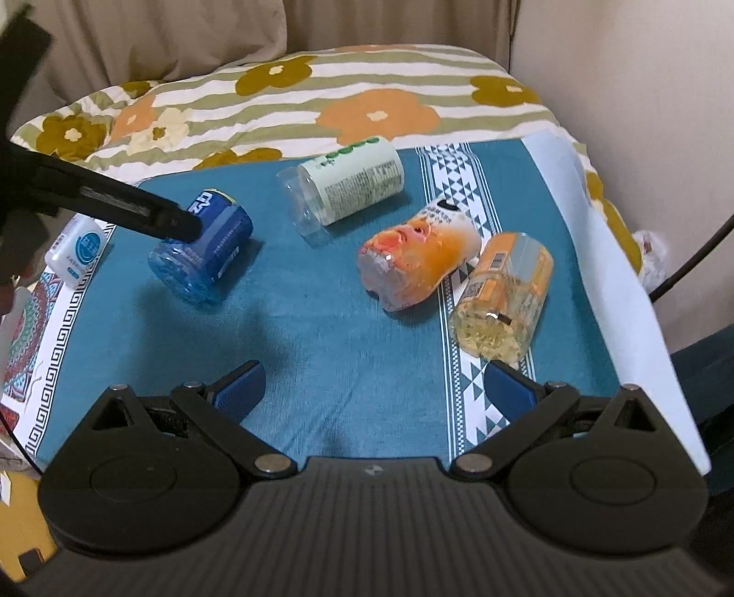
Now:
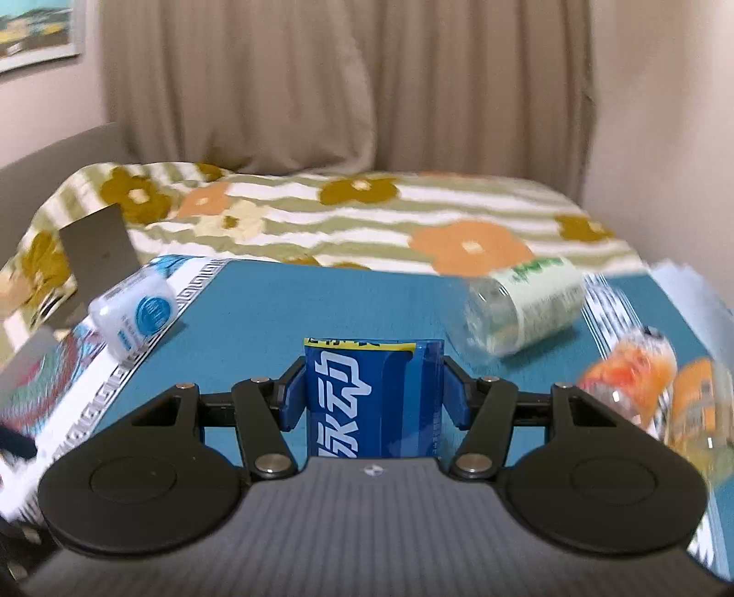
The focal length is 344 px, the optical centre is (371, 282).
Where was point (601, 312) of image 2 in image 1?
[444, 180]
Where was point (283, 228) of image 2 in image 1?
[205, 127]
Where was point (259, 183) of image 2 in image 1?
[181, 88]
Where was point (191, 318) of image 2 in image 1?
[115, 239]
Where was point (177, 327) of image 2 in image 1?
[108, 249]
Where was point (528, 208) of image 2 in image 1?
[443, 72]
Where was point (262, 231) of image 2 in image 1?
[186, 134]
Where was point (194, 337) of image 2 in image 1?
[119, 253]
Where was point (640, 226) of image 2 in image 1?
[566, 90]
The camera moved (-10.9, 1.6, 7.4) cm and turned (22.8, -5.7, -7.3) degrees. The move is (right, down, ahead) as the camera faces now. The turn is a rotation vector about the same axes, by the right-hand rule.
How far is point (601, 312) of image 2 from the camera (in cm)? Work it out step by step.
In image 1: (444, 180)
Lens distortion: too large to triangulate
Estimated depth ~ 28.3 cm
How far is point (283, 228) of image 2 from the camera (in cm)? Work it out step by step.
In image 1: (205, 127)
Lens distortion: too large to triangulate
Estimated depth ~ 91.4 cm
